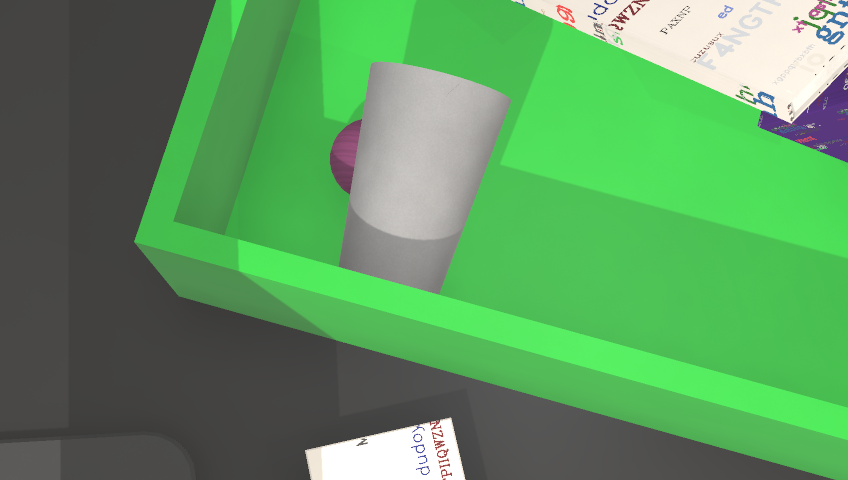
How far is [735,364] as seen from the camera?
28.80 inches

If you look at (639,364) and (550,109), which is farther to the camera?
(550,109)

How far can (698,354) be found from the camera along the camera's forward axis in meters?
0.733

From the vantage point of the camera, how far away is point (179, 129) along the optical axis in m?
0.638

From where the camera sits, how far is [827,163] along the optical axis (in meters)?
0.757

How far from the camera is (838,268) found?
0.744m

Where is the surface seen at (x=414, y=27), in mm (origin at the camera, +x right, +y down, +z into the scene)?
(-5, -116, 775)

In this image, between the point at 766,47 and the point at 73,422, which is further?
the point at 73,422

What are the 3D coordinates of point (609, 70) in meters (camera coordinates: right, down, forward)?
(0.101, -0.092, 0.769)

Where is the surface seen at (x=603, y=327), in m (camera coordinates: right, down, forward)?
(0.093, 0.045, 0.736)

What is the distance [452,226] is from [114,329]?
0.194m

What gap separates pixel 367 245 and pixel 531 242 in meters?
0.117

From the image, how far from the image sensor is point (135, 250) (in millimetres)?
748

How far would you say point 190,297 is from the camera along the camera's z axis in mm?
735

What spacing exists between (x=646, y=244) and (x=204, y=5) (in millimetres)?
274

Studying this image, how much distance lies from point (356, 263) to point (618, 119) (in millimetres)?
183

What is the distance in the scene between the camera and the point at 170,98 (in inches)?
30.22

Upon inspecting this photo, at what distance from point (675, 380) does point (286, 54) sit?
291mm

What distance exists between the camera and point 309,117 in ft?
2.501

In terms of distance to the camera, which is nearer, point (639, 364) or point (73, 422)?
point (639, 364)

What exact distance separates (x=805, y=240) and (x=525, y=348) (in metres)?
0.211
